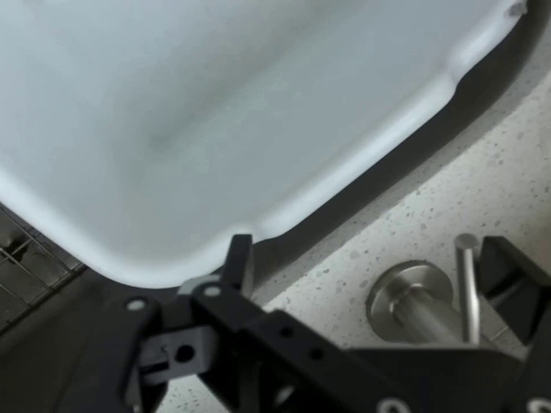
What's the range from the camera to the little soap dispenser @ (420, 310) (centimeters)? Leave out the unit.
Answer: 21.5
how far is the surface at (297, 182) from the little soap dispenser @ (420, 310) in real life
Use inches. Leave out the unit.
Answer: 3.7
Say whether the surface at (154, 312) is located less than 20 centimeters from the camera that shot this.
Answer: yes
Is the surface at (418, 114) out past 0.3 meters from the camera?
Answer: no
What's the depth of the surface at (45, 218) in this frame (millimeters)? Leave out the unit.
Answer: 215
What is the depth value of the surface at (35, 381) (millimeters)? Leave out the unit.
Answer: 351
